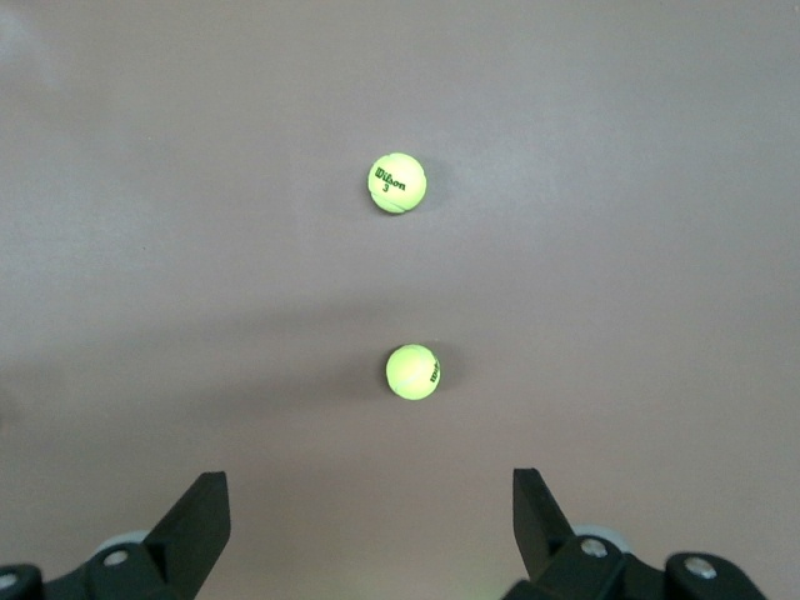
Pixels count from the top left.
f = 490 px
measured fingertip distance to the tennis ball at x=395, y=180: 43.0 cm
